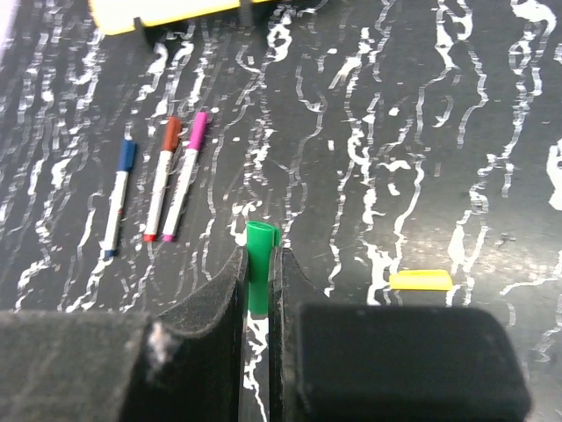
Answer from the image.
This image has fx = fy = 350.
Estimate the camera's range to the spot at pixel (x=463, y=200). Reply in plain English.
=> The camera is separated from the spot at pixel (x=463, y=200) by 10.1 inches.
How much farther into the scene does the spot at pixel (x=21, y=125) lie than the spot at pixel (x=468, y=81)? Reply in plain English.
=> The offset in depth of the spot at pixel (x=21, y=125) relative to the spot at pixel (x=468, y=81) is 10.4 inches.
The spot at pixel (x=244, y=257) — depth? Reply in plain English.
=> The spot at pixel (x=244, y=257) lies at roughly 4.9 inches from the camera.
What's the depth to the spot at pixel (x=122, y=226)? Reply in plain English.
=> From where the picture was taken, the spot at pixel (x=122, y=226) is about 15.7 inches away.
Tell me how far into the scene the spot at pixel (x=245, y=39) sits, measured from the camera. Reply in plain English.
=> From the lens, the spot at pixel (x=245, y=39) is about 14.8 inches away.
